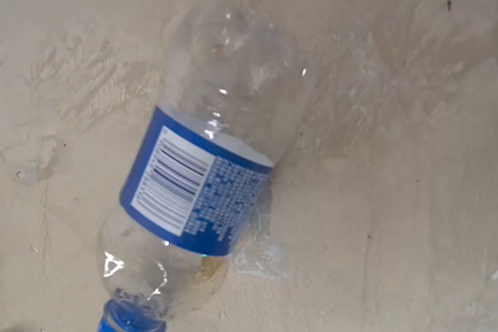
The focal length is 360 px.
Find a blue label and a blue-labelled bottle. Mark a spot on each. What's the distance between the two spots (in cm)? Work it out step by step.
Blue label: at (193, 187), depth: about 14.2 cm
Blue-labelled bottle: at (168, 216), depth: about 14.4 cm
Gap in the image plane: about 1.5 cm
Depth gap = 14.4 - 14.2 = 0.2 cm
Straight-line distance = sqrt(gap in the image plane^2 + depth gap^2) = sqrt(1.5^2 + 0.2^2) = 1.5 cm
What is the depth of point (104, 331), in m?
0.172
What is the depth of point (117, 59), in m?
0.216
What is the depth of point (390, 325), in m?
0.166
